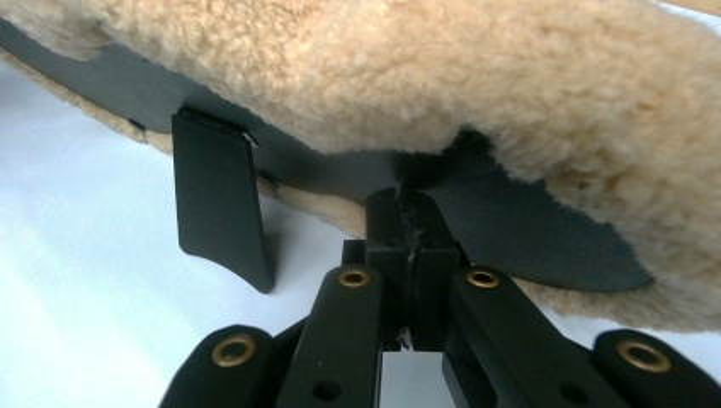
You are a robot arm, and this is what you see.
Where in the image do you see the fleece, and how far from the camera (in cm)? (424, 77), 6.2 cm
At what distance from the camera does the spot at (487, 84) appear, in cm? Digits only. 5.8
